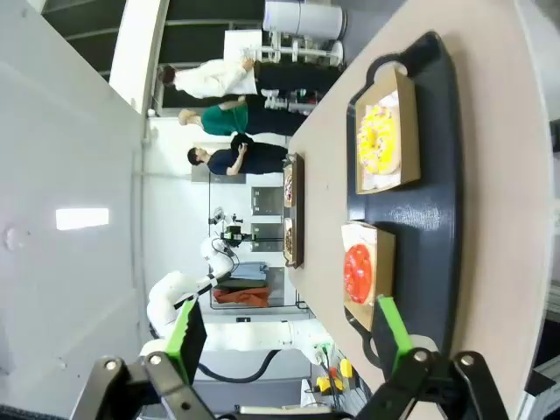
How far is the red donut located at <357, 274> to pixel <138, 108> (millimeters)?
4430 mm

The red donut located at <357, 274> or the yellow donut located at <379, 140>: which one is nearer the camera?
the yellow donut

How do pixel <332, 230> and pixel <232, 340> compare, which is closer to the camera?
pixel <332, 230>

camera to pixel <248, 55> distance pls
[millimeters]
2891 mm

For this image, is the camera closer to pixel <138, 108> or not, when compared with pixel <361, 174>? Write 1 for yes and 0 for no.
0

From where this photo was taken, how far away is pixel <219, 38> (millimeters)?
4235 mm

